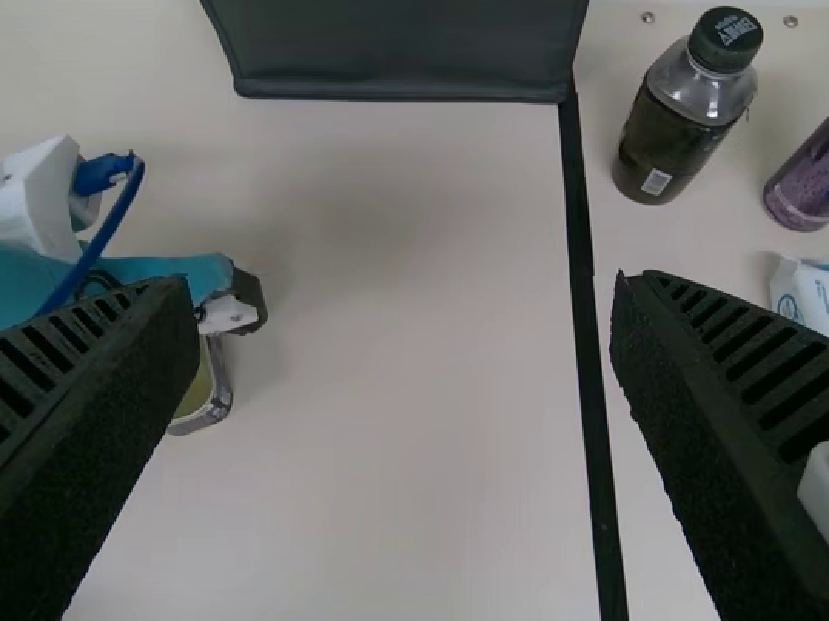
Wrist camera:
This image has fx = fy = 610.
If you stood beside the camera facing the same way as the lens, which side is the black strip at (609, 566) on, left or right?
=> right
Would you need to subtract from the black strip's x-coordinate to reach the centre's x?
=> yes
If the centre marker had to be moved to sit on the bottle at (698, 88), should the marker go left or right?
=> right
Placing a thin print of this photo face down on a lightbox and looking down through the paper, which side would the bottle at (698, 88) appear on: right or left?
=> left
